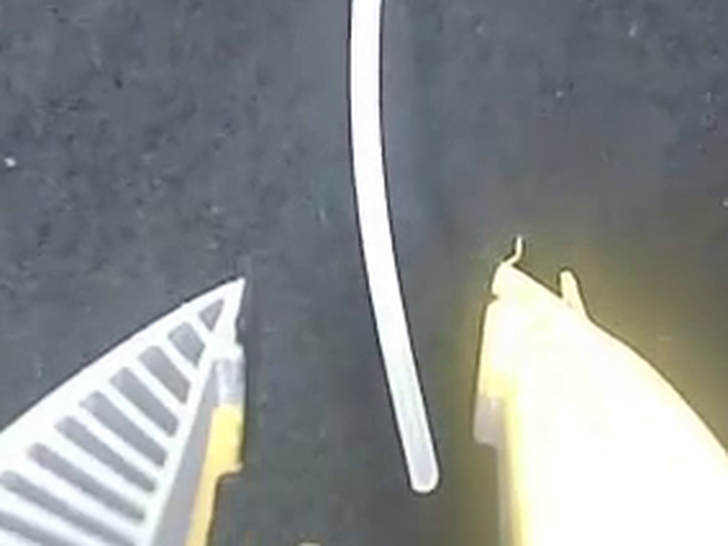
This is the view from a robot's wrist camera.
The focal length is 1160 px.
Estimate the distance between the camera and pixel column 713, row 142. [millimetres]
135
Checking: how far is pixel column 62, row 337 from my camera right now? [millimetres]
144
How far from pixel column 32, row 255 is pixel column 665, row 32? [millimetres]
80
